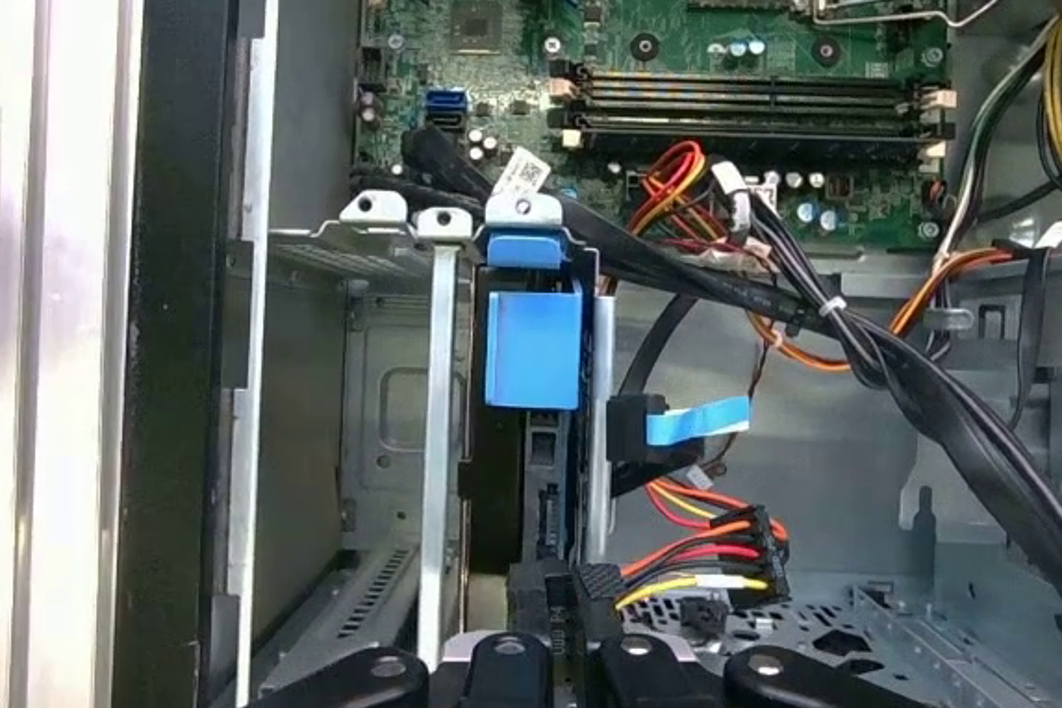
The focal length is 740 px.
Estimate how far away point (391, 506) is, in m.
0.32
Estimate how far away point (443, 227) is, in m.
0.17
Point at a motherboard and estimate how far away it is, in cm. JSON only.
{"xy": [588, 15], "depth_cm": 30.8}
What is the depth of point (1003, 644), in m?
0.26
